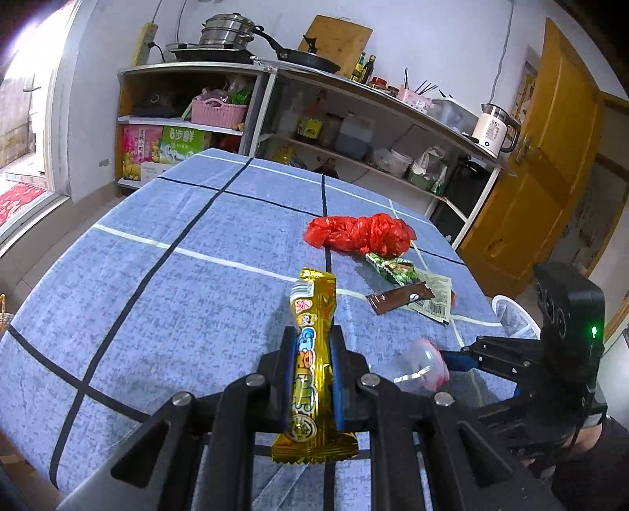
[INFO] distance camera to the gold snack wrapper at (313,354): 102mm
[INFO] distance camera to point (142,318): 143mm
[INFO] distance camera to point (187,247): 217mm
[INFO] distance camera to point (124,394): 99mm
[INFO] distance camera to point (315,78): 708mm
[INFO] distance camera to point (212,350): 149mm
